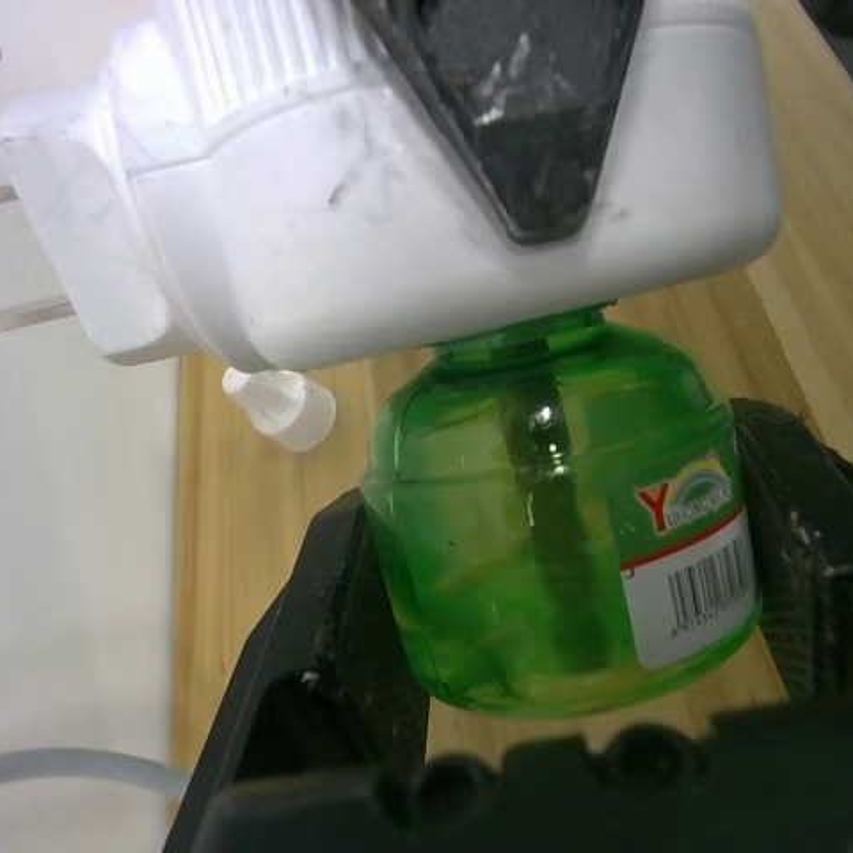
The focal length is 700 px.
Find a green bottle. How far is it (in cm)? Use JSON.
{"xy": [551, 487], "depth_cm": 7.1}
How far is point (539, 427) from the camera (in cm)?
7.2
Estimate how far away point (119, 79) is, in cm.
6.2
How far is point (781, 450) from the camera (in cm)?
7.9
